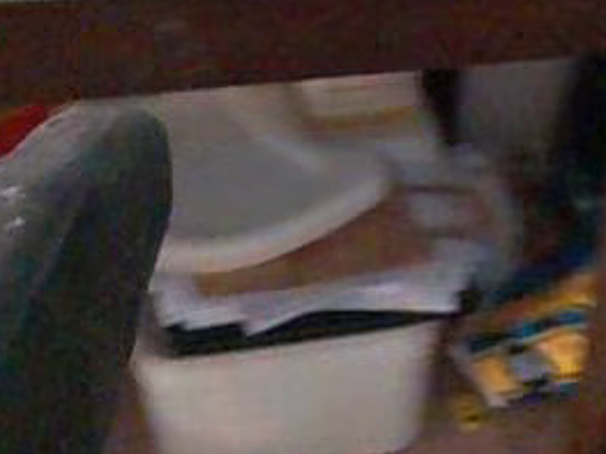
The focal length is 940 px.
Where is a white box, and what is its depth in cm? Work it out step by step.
Pixel: (332, 399)
Edges: (144, 404), (425, 400)
Size in the image = sqrt((425 - 144)^2 + (404 - 400)^2) = 281 px
Physical size ≈ 29.6 cm
Distance = focal length * physical size / size in the image = 940 * 29.6 / 281 = 99.0 cm
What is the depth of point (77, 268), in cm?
7.4
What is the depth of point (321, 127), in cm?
109.9
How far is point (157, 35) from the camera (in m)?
0.496
